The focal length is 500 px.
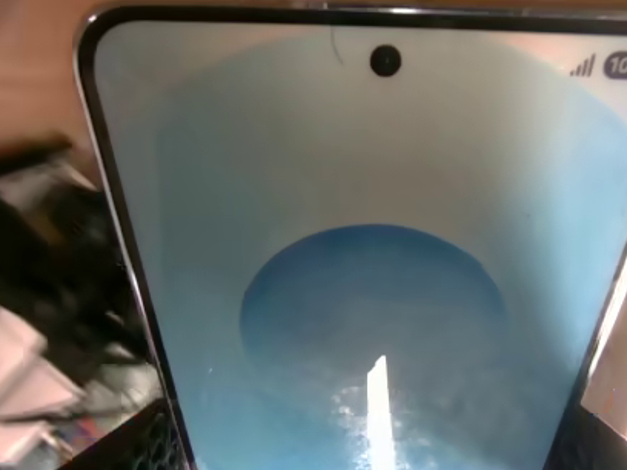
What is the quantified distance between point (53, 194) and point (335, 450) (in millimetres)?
531

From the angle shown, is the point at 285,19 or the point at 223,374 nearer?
the point at 285,19

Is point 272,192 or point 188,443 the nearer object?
point 272,192

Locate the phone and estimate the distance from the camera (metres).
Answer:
[383,248], 0.067 metres

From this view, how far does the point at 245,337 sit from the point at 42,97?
1.560 ft

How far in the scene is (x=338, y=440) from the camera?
0.278ft

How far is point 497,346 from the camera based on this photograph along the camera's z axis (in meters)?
0.072

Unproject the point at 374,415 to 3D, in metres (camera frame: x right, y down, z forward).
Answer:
(0.010, 0.030, 0.081)

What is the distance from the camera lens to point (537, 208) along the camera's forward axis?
0.061 meters

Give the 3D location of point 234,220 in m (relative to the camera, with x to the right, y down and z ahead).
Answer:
(-0.010, -0.002, 0.068)

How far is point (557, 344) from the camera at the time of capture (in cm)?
7.1

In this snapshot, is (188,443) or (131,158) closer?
(131,158)

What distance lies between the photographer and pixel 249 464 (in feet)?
0.294

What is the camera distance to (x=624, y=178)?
5.8 cm

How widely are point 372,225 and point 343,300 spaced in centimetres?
1.3

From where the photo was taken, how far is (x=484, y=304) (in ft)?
0.227

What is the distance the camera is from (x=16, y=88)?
42.9 centimetres

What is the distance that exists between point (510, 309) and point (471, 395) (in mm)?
17
